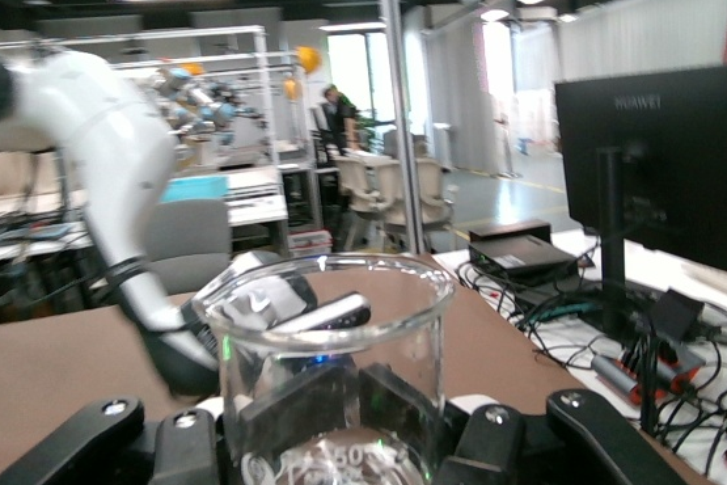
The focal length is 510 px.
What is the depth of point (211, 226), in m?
2.234
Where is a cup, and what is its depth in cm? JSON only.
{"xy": [334, 409], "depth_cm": 9.4}
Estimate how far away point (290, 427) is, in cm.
9.4
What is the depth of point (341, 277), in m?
0.136
